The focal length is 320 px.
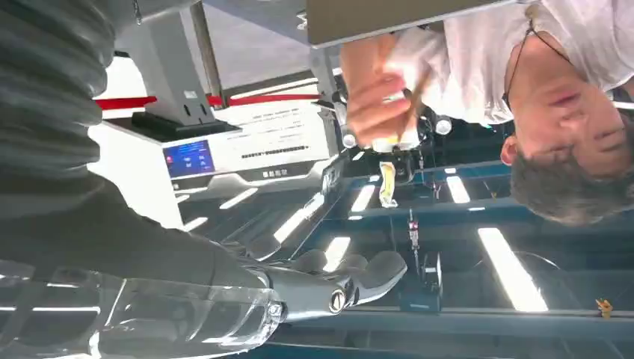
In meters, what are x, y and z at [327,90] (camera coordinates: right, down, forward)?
(0.097, -0.958, 3.365)

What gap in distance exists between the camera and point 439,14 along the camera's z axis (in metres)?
0.193

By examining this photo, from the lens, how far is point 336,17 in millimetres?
215

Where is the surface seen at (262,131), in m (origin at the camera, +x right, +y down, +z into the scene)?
(-1.309, -1.199, 7.615)

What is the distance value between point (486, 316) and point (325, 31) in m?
2.479

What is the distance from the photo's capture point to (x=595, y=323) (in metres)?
1.970

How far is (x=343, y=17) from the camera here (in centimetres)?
21.3

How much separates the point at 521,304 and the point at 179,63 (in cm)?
260.8

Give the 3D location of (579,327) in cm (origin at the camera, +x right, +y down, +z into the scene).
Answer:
(163.7, 90.9, 200.6)

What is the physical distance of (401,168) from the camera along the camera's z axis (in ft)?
6.856

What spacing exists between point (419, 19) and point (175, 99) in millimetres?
1218

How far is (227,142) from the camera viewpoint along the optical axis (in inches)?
311.22

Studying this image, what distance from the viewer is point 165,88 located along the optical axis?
122.1 centimetres

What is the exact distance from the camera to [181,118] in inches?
48.88

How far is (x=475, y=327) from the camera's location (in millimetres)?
2203

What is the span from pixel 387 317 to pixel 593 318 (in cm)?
126.6
